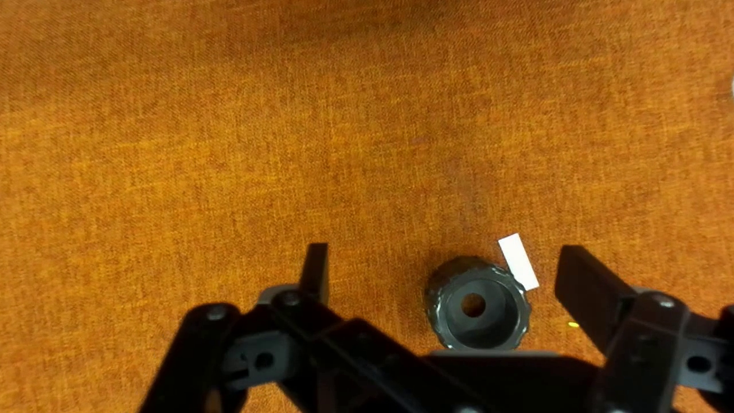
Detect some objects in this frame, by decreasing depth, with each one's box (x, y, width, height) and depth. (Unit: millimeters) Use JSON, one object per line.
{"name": "white rectangular strip", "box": [498, 233, 41, 58], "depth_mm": 266}
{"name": "black plastic knob", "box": [424, 256, 106, 94], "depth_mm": 260}

